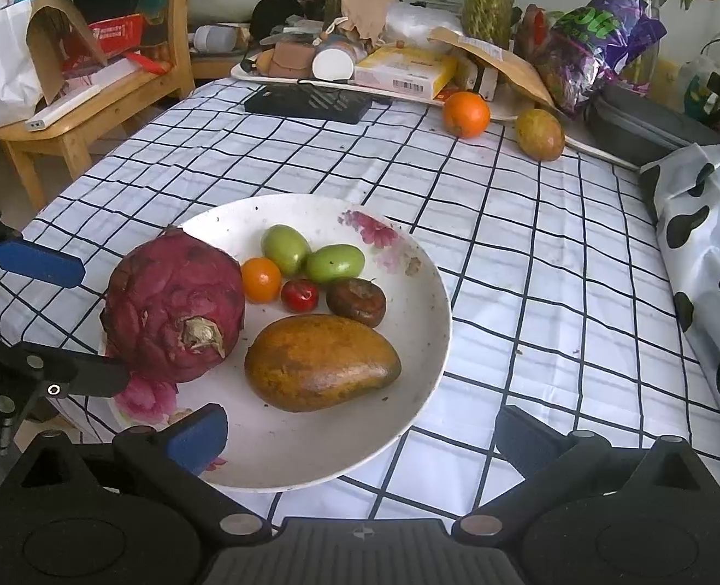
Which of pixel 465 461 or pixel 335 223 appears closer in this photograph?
pixel 465 461

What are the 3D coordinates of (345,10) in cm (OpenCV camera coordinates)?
(-2.0, -38.0, 45.7)

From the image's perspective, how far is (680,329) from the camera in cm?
25.4

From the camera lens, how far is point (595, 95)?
411mm

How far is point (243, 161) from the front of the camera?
0.380 m

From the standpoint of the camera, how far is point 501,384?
0.740ft

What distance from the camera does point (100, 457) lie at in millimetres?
73

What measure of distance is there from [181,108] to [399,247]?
1.326 ft

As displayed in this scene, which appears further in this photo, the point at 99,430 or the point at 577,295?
the point at 577,295

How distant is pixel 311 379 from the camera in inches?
7.28

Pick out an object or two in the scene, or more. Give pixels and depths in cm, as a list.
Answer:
- white flowered plate (423, 323): 23.0 cm
- brown mango (322, 364): 18.8 cm
- wooden chair (119, 96): 67.6 cm
- small orange fruit (260, 279): 24.1 cm
- purple bag (603, 44): 37.2 cm
- red dragon fruit (177, 306): 17.5 cm

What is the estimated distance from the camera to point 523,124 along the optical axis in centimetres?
38.0

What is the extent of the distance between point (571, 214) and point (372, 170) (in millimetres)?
188

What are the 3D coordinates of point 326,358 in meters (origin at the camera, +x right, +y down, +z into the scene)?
(-0.015, 0.031, 0.190)

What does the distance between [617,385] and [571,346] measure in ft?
0.136

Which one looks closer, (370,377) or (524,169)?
(370,377)

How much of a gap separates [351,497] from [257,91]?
51.3 centimetres

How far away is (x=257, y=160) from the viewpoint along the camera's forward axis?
38.1cm
